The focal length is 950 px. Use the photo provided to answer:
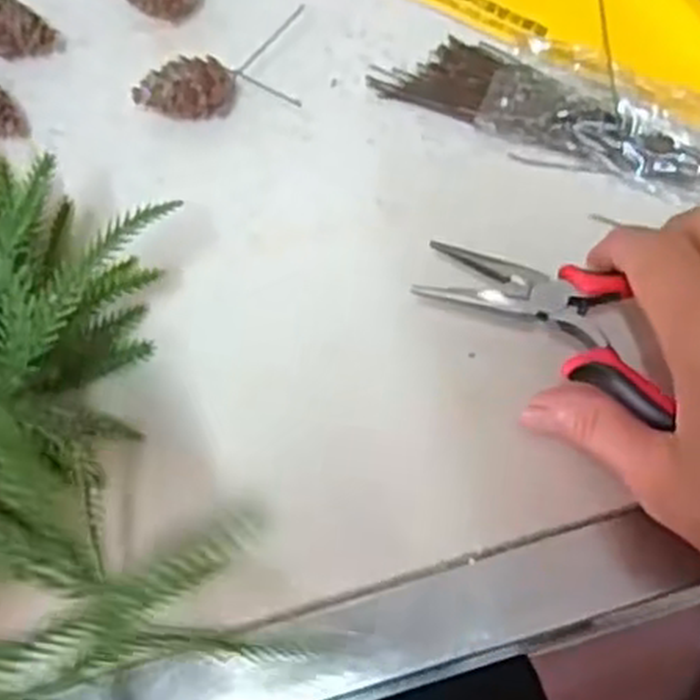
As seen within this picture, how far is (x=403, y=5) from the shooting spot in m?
0.39

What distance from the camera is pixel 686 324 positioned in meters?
0.27

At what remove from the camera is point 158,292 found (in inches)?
13.76

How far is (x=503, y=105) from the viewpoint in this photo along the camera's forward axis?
0.36 meters

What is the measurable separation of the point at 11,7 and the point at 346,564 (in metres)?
0.25

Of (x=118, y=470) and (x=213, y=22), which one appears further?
(x=213, y=22)

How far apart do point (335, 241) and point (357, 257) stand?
0.41 inches

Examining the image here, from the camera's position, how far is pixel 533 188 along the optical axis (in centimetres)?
35.9

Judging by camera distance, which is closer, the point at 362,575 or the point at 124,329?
the point at 362,575

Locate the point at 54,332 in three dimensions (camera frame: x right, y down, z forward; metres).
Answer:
(-0.090, -0.005, 0.293)

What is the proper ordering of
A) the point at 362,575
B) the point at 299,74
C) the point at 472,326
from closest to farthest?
the point at 362,575, the point at 472,326, the point at 299,74

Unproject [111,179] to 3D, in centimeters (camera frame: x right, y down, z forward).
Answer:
(-9.1, -6.5, 36.8)

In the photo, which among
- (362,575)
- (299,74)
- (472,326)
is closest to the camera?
(362,575)

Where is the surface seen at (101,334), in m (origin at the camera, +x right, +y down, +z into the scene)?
(-0.087, -0.005, 0.337)

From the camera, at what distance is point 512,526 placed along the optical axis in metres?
0.31

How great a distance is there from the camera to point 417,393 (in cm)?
33.3

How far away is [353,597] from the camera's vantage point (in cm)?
30.7

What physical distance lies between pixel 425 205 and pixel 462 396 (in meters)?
0.08

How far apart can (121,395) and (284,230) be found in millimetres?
86

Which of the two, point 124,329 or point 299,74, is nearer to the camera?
point 124,329

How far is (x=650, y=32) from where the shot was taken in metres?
0.37

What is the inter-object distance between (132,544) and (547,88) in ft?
0.74

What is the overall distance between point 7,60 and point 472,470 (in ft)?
0.80
